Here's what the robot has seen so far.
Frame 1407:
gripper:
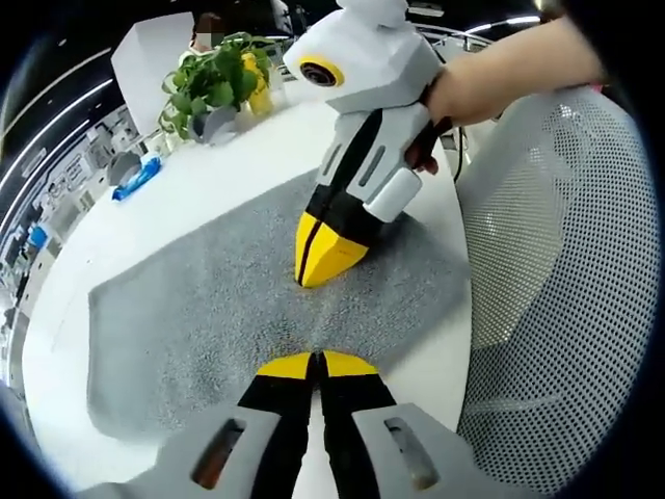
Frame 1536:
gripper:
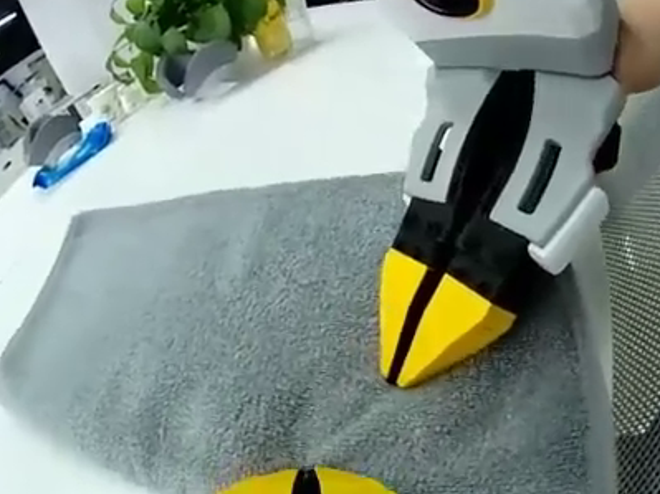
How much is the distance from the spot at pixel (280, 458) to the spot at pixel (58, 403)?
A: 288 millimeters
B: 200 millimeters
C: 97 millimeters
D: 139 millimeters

D

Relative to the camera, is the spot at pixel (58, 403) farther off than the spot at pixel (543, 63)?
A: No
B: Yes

B

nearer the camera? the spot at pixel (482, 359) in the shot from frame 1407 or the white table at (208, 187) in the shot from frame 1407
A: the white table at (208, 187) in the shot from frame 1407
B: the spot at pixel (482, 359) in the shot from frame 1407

B

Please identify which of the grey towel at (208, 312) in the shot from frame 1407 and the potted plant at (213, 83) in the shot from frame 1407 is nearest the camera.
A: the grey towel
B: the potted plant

A

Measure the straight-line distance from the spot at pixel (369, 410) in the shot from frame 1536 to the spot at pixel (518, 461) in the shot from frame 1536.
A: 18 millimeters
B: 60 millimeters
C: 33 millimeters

B

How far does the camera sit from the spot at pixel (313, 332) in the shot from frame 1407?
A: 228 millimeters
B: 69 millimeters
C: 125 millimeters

C

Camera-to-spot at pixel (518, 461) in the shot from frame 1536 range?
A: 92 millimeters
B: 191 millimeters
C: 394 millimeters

A

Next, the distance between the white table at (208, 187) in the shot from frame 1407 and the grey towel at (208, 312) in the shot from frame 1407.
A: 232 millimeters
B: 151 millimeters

A

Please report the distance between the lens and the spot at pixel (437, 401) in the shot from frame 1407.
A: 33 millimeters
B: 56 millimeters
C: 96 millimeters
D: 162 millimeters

C

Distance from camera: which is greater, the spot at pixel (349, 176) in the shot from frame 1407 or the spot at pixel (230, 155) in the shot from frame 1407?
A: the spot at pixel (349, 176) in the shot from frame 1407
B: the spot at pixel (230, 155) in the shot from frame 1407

B

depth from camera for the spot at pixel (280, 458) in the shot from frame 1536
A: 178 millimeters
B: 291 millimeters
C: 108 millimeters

C

